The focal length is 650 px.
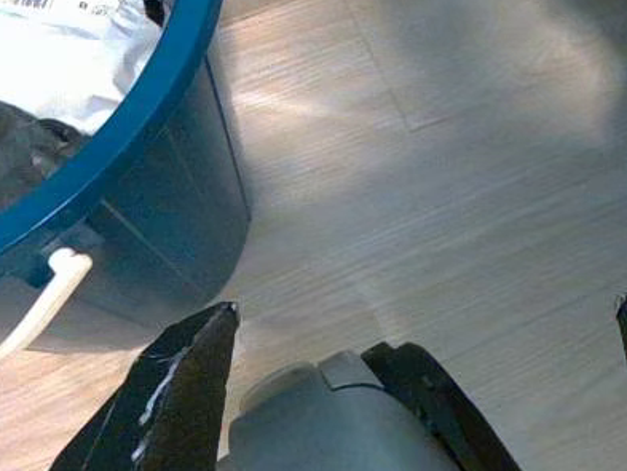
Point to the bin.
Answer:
[182,155]

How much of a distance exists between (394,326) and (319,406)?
338 mm

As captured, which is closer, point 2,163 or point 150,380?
point 150,380

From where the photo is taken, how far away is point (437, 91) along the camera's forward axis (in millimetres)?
587

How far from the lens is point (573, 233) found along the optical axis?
538mm

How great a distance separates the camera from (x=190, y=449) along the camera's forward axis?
89 mm

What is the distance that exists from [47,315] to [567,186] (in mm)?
437

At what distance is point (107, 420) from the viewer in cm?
8.0

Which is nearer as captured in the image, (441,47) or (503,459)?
(503,459)

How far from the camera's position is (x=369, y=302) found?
0.53 m

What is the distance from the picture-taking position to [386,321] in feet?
1.72

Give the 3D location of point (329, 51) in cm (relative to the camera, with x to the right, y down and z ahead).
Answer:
(1.5, -17.0, 60.6)

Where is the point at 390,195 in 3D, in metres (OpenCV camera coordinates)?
(0.066, -0.034, 0.558)

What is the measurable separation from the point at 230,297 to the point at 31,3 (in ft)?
0.83

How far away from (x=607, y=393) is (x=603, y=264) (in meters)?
0.11

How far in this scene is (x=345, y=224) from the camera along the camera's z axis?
0.55 meters

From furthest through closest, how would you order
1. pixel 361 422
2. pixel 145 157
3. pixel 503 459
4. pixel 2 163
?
pixel 2 163 > pixel 145 157 > pixel 503 459 > pixel 361 422

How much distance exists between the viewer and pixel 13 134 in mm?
348
